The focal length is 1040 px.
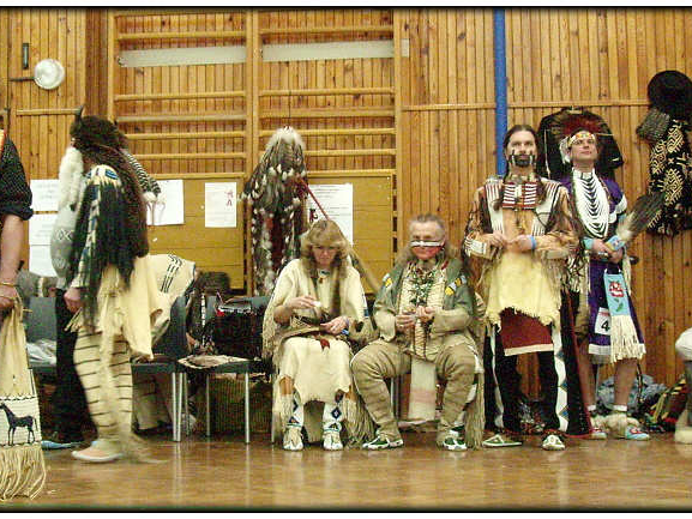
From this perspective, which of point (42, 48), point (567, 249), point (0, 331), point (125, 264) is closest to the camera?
point (0, 331)

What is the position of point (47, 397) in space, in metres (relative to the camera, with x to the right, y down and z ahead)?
(-1.70, 0.78, 5.89)

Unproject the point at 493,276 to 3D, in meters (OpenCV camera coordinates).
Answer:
(0.72, 0.08, 5.03)

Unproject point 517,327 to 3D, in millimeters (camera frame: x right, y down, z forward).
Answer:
(817, 326, 4943)

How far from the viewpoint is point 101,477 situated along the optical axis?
372 centimetres

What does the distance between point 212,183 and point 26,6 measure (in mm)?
1677

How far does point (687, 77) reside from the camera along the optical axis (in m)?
6.57

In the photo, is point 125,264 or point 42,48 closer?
point 125,264

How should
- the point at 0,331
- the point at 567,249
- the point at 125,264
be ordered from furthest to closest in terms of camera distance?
the point at 567,249 → the point at 125,264 → the point at 0,331

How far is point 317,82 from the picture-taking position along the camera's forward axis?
6886 mm

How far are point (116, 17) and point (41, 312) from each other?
7.31ft

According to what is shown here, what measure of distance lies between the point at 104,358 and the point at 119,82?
3340 millimetres

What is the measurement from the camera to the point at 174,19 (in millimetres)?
6965

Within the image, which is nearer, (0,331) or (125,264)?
(0,331)

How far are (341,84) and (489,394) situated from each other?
8.58 ft

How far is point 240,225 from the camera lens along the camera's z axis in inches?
264

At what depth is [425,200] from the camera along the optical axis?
6.70 meters

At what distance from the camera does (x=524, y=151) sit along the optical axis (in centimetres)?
498

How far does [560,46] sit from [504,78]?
0.45 meters

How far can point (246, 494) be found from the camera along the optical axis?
11.0 ft

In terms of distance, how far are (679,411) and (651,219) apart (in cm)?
104

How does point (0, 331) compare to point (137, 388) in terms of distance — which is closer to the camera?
point (0, 331)

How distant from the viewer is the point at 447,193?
6684 mm
